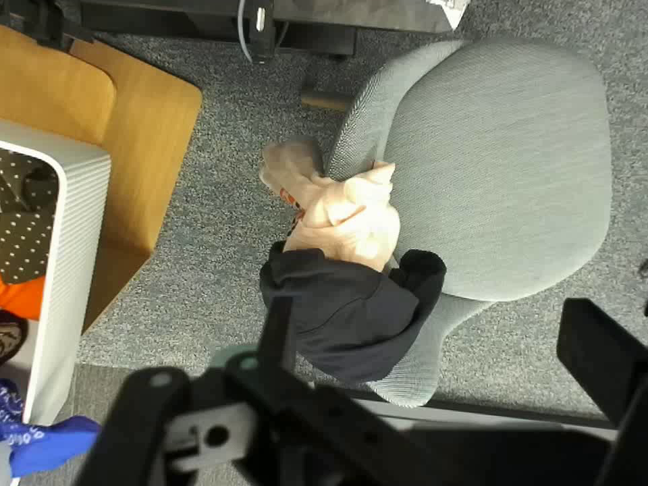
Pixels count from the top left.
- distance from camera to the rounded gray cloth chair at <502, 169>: 33.1 in
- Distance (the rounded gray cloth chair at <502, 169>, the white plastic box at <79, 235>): 25.8 in
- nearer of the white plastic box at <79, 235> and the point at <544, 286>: The white plastic box at <79, 235>
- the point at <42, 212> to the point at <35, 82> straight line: 6.4 in
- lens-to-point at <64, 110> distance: 23.0 in
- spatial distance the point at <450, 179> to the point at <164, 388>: 31.2 in
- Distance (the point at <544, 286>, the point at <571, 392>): 33.8 in
